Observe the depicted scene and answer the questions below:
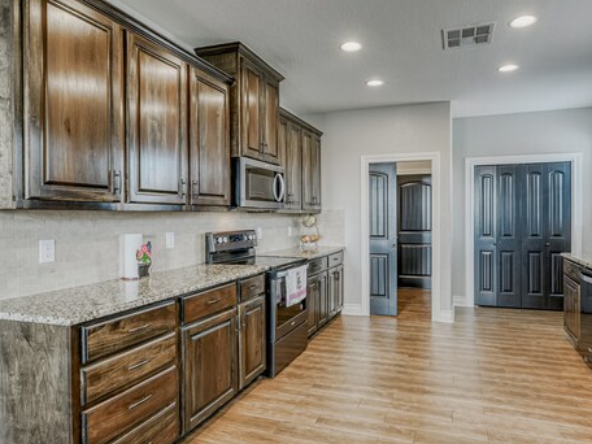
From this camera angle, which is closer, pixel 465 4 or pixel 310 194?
pixel 465 4

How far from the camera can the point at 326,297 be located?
15.8 ft

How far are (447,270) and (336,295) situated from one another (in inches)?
55.1

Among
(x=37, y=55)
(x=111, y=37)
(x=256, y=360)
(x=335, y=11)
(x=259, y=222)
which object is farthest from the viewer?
(x=259, y=222)

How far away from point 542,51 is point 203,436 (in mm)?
3837

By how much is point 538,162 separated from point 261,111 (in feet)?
13.0

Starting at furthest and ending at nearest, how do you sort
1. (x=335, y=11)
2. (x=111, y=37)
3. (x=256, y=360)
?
(x=256, y=360)
(x=335, y=11)
(x=111, y=37)

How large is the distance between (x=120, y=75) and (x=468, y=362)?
349cm

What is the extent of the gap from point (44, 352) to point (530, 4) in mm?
3291

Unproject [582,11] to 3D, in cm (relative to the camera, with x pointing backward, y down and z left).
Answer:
(-260, -140, -190)

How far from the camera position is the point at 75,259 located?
2.50 metres

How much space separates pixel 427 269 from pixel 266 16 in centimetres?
542

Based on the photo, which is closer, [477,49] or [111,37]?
[111,37]

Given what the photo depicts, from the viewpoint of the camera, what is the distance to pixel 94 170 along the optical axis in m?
2.19

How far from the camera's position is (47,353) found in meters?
1.81

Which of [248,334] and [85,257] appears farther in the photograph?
[248,334]

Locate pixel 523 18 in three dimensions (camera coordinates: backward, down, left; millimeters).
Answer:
(-2734, -1404, -1576)

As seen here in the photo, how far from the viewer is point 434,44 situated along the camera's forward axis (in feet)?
10.6

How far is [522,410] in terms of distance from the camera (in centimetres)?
270

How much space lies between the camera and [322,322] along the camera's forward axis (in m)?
4.73

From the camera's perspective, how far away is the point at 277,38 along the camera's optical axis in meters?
3.21

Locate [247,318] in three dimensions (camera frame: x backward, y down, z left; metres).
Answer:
(-3.09, 0.71, 0.35)

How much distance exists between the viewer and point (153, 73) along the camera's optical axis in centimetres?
258
